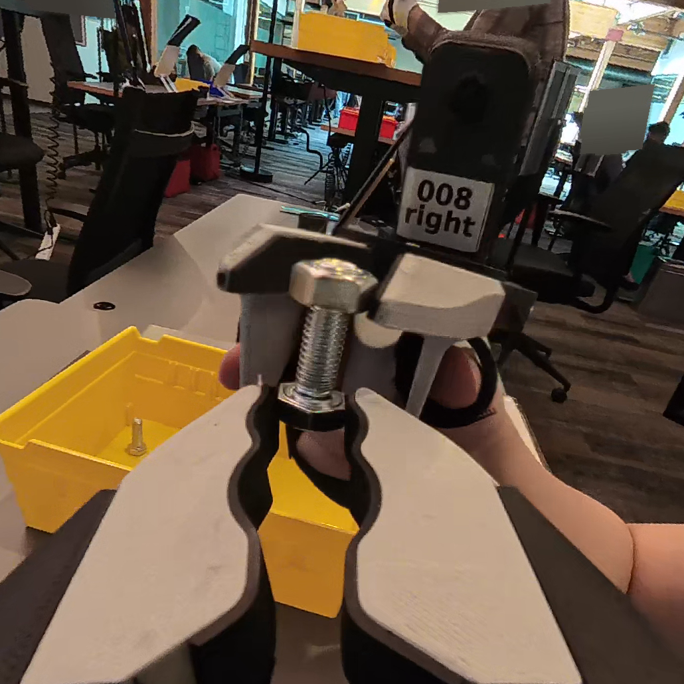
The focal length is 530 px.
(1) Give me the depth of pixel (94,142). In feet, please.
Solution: The depth is 16.8 ft.
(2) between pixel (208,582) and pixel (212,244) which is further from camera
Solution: It's pixel (212,244).
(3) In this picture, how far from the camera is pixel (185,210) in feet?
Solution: 14.3 ft or so.
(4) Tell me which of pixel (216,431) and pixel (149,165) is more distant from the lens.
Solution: pixel (149,165)
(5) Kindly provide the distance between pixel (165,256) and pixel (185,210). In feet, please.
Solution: Straight line: 11.0 ft.
